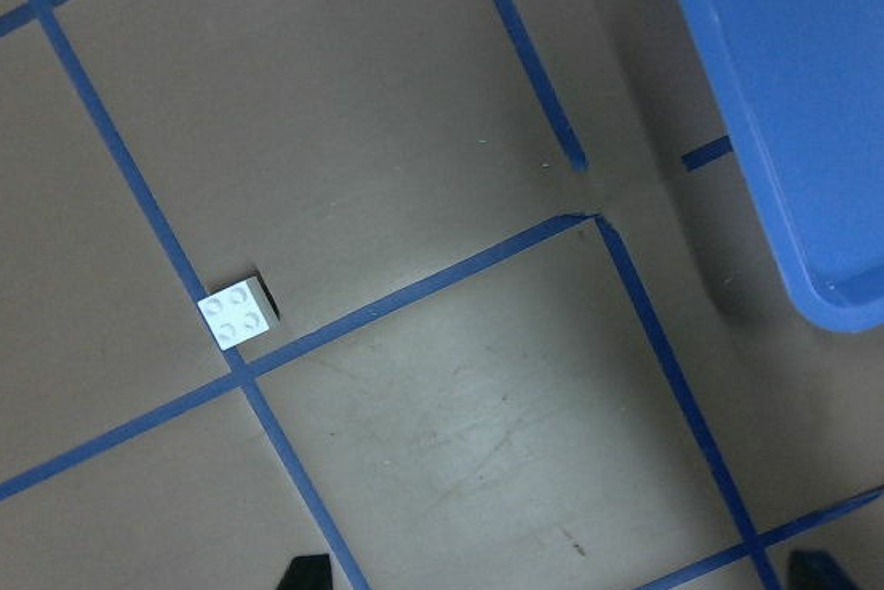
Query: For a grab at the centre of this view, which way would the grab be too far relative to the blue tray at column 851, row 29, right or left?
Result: Left.
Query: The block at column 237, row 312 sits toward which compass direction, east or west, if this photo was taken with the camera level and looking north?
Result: West.
